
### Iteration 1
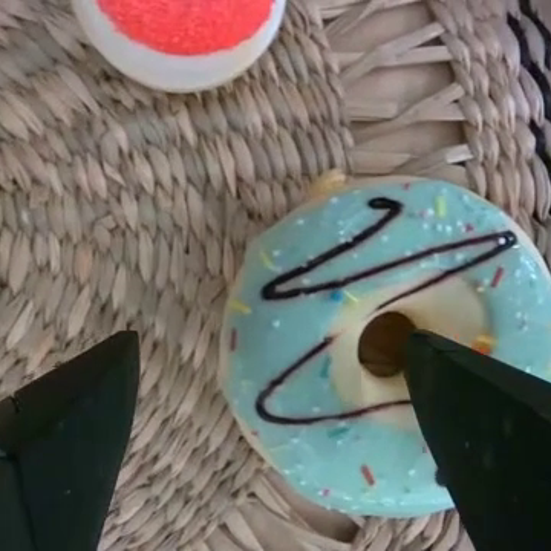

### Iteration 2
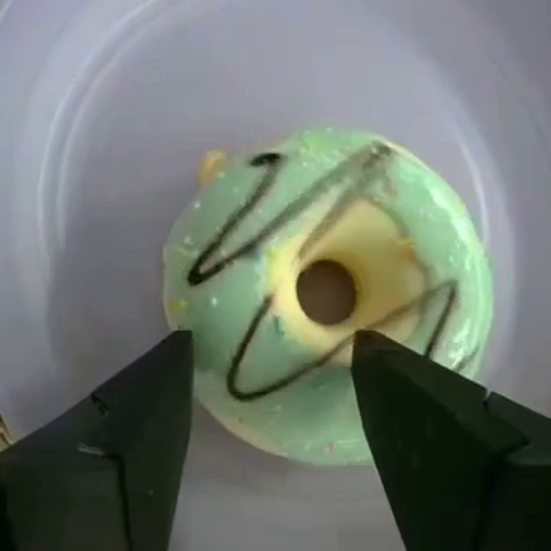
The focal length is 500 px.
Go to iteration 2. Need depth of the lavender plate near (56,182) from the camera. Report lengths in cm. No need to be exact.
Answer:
13
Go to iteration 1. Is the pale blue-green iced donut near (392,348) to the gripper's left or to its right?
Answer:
right
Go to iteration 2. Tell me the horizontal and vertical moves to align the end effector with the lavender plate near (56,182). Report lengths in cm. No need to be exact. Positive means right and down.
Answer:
[-6, -3]
